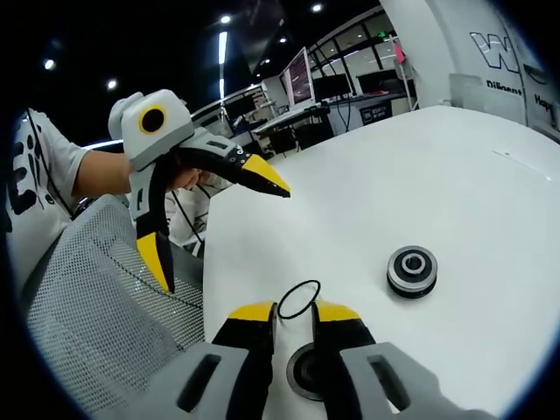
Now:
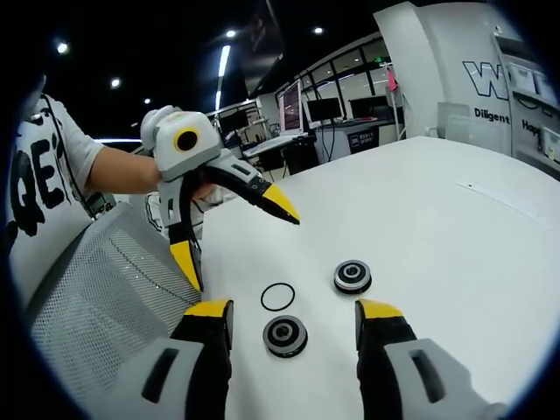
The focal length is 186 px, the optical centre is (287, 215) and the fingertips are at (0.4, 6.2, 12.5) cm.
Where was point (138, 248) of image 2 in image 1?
[126, 247]
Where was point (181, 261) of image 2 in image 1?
[147, 257]
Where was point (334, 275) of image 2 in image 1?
[387, 268]
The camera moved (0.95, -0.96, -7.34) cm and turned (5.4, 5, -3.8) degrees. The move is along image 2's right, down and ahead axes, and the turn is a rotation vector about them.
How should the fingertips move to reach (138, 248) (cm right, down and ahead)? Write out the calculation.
Same point in image 1: (126, 247)
Lens distortion: too large to triangulate
Estimated depth ~ 21.3 cm
Right of the camera ~ -22.8 cm
Down from the camera ~ 5.0 cm
From the fingertips = (right, down, depth) - fingertips = (-22.8, 5.0, 21.3) - (0.4, 6.2, 12.5) = (-23.2, -1.2, 8.8) cm
Between the fingers? no
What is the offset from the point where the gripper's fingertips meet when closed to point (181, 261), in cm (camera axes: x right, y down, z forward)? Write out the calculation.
Same point in image 1: (147, 257)
Lens distortion: too large to triangulate
Estimated depth ~ 14.4 cm
Right of the camera ~ -9.6 cm
Down from the camera ~ 4.1 cm
From the fingertips = (right, down, depth) - fingertips = (-9.6, 4.1, 14.4) - (0.4, 6.2, 12.5) = (-10.0, -2.1, 1.9) cm
Between the fingers? no
